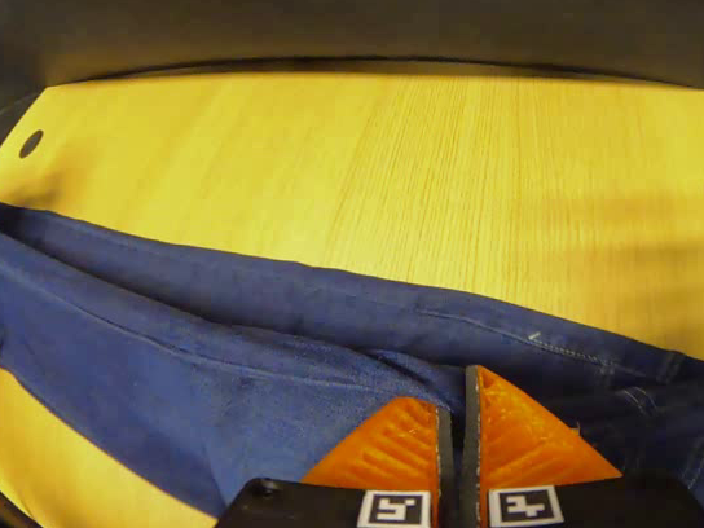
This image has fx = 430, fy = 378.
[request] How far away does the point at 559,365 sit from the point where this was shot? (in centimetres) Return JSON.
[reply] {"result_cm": 20.3}
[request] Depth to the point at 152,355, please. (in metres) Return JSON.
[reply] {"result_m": 0.230}
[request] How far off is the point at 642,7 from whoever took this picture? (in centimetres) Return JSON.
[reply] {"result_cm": 17.9}
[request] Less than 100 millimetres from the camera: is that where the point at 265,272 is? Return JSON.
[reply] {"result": false}
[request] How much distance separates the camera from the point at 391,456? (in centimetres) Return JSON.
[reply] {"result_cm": 10.2}
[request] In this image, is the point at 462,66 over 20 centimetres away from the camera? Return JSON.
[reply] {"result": true}
